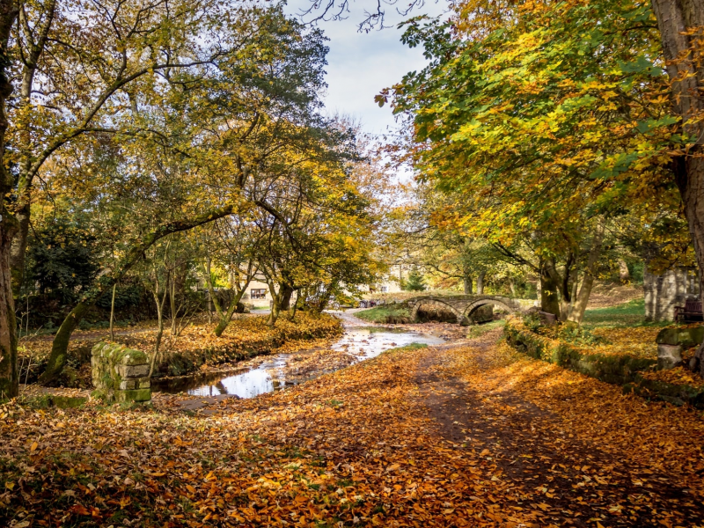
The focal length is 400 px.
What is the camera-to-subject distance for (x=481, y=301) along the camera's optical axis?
30.3 metres

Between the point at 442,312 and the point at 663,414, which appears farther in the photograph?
the point at 442,312

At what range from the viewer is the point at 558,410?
24.2 feet

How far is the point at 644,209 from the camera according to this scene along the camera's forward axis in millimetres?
8867

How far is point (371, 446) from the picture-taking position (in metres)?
5.90

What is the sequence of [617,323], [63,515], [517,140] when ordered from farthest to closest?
[617,323]
[517,140]
[63,515]

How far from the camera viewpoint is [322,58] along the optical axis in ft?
41.0

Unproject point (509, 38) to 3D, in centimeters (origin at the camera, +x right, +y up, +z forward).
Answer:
(282, 403, 713)

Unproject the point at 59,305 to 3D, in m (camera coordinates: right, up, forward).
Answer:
(-13.15, -1.88, 17.95)

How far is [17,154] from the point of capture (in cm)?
788

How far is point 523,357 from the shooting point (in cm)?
1277

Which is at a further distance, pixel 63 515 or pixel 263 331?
pixel 263 331

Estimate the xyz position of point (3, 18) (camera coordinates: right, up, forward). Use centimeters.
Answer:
(-495, 349, 566)

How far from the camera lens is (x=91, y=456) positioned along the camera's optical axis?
3.89 m

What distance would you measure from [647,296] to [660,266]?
11849mm

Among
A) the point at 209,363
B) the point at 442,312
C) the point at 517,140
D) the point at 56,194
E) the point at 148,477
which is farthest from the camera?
the point at 442,312

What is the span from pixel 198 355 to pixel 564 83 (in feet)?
44.4

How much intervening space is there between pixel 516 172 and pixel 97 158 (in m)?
10.7

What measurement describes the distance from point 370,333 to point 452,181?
66.7 ft

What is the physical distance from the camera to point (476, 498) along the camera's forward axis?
421 cm

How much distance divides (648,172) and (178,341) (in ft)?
48.7

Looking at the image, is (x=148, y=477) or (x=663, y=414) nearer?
(x=148, y=477)

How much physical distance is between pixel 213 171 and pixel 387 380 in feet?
24.0
